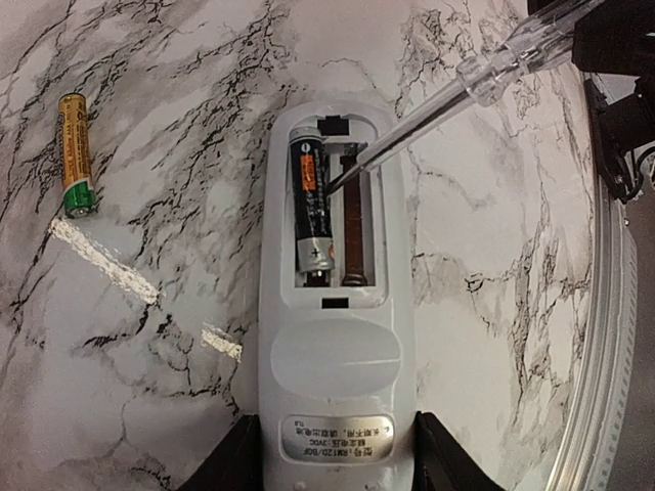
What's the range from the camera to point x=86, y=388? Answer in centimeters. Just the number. 7.9
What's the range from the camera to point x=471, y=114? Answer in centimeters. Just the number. 18.5
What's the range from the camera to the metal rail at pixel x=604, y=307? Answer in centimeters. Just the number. 22.4
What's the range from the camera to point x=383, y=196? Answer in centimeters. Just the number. 10.1
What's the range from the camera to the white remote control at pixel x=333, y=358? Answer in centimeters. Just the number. 8.4
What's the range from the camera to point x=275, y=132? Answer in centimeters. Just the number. 11.0
